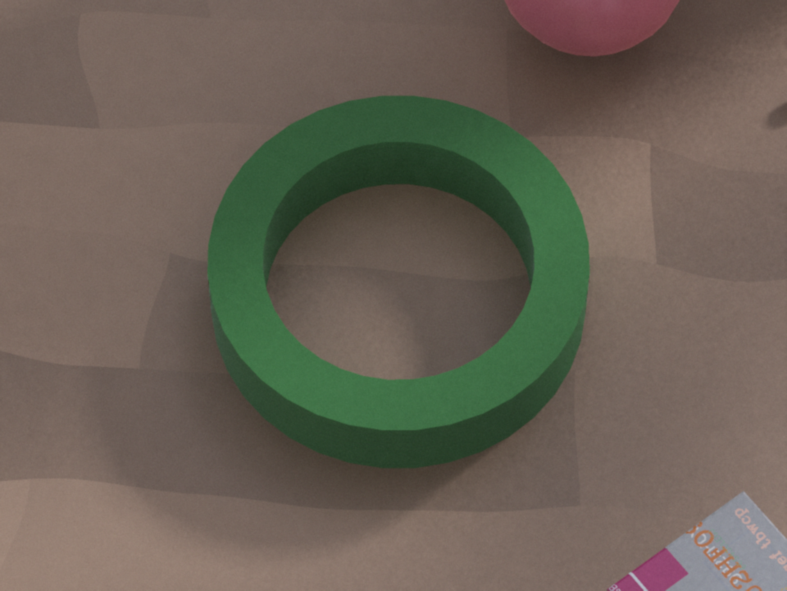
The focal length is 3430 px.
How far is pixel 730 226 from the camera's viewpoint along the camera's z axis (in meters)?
0.991

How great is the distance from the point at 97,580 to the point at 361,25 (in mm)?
194

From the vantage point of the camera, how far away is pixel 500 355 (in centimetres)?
94.4

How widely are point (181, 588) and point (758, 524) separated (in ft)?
0.521

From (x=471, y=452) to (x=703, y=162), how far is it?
117 mm

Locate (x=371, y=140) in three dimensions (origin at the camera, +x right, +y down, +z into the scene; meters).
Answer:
(-0.006, -0.044, 0.977)

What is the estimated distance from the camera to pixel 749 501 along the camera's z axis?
2.977ft

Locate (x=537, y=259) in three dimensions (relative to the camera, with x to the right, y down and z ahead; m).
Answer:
(0.040, -0.010, 0.958)

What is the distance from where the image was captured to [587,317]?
977mm

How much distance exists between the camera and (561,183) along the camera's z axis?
970 mm

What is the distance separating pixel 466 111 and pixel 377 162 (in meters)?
0.030

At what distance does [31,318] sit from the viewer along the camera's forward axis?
0.977 meters

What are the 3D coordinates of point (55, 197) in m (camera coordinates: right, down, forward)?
(-0.098, -0.028, 0.996)

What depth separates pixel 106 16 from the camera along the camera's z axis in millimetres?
1025

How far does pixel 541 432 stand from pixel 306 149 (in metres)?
0.105

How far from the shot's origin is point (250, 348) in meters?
0.945

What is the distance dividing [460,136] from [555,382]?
0.077 meters

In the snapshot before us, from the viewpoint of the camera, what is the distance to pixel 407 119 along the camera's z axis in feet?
3.215
